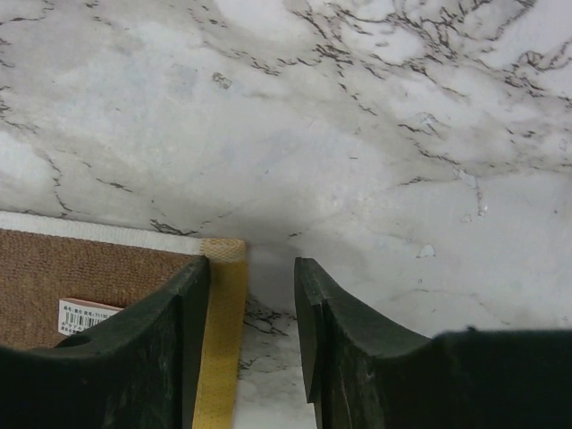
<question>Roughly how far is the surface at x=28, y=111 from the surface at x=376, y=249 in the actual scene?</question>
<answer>Approximately 14.3 cm</answer>
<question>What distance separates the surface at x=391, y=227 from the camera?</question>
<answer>Approximately 15.8 cm</answer>
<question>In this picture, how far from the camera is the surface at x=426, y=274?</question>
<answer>Approximately 16.3 cm</answer>
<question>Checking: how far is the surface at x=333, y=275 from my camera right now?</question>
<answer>Approximately 15.9 cm</answer>
